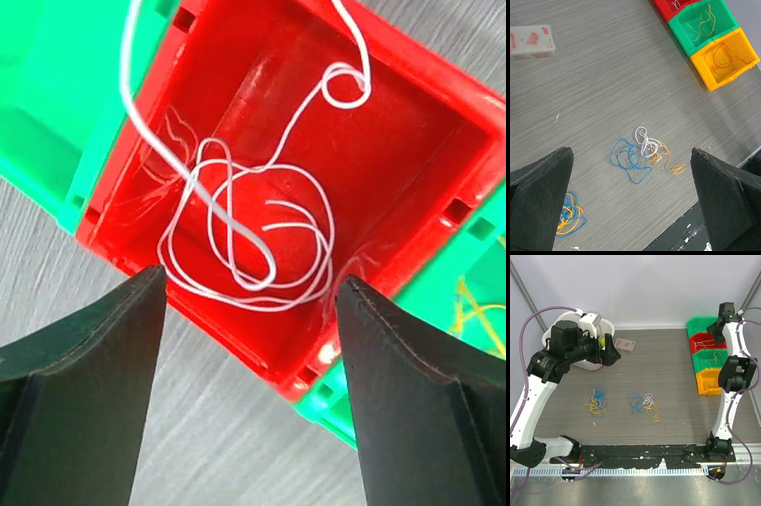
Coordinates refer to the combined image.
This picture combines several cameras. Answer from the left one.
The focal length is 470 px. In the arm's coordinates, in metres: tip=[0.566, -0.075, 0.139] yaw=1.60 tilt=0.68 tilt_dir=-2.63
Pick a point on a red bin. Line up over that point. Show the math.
Red bin: at (399, 95)
Spot straight below the gripper: (324, 206)
Gap right in the picture ~ 0.034 m
Gap up in the picture ~ 0.057 m
Picture right, in the arm's axes = (cos(yaw), sin(yaw)) = (cos(1.60), sin(1.60)) = (-0.029, 1.000)
Picture up, in the arm's axes = (-sin(yaw), cos(yaw)) = (-1.000, -0.029)
Move = gap right * picture right + gap up * picture up = 0.034 * (-0.029, 1.000) + 0.057 * (-1.000, -0.029) = (-0.058, 0.032) m
Goal = tip + move = (0.566, -0.075) + (-0.058, 0.032) = (0.508, -0.043) m
Distance to move = sqrt((-0.058)**2 + 0.032**2) = 0.066 m
Lined up to begin with (within 0.02 m)? 0.066 >= 0.02, so no
